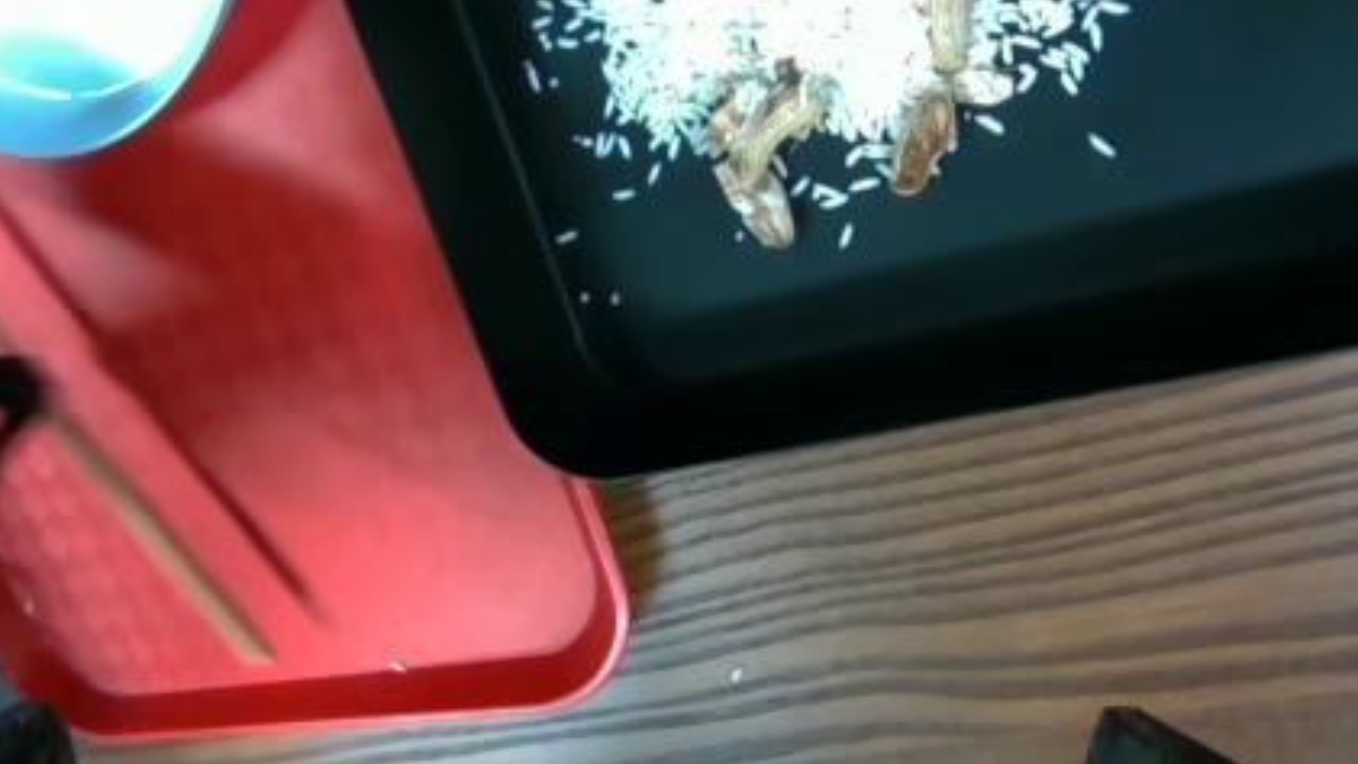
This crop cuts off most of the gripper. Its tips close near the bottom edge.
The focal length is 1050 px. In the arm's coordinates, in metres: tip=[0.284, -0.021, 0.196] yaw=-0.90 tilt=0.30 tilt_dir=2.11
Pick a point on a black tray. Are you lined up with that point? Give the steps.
Black tray: pixel (1349, 95)
Where the gripper would land: (812, 225)
Error right in the picture: about 0.113 m
Error up in the picture: about 0.039 m
Picture right, in the arm's axes = (cos(yaw), sin(yaw)) = (cos(-0.90), sin(-0.90)) = (0.622, -0.783)
Picture up, in the arm's axes = (-sin(yaw), cos(yaw)) = (0.783, 0.622)
Move = error right * picture right + error up * picture up = 0.113 * (0.622, -0.783) + 0.039 * (0.783, 0.622) = (0.101, -0.064) m
Target = tip + move = (0.284, -0.021) + (0.101, -0.064) = (0.385, -0.085) m
Distance to move = sqrt(0.101^2 + (-0.064)^2) = 0.120 m
Lined up (within 0.02 m)? 0.120 >= 0.02, so no
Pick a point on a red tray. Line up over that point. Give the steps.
Red tray: pixel (204, 265)
Where the gripper would land: (812, 225)
Error right in the picture: about -0.195 m
Error up in the picture: about -0.030 m
Picture right, in the arm's axes = (cos(yaw), sin(yaw)) = (cos(-0.90), sin(-0.90)) = (0.622, -0.783)
Picture up, in the arm's axes = (-sin(yaw), cos(yaw)) = (0.783, 0.622)
Move = error right * picture right + error up * picture up = -0.195 * (0.622, -0.783) + (-0.030) * (0.783, 0.622) = (-0.145, 0.134) m
Target = tip + move = (0.284, -0.021) + (-0.145, 0.134) = (0.139, 0.113) m
Distance to move = sqrt((-0.145)^2 + 0.134^2) = 0.197 m
Lined up to begin with (within 0.02 m)? 0.197 >= 0.02, so no
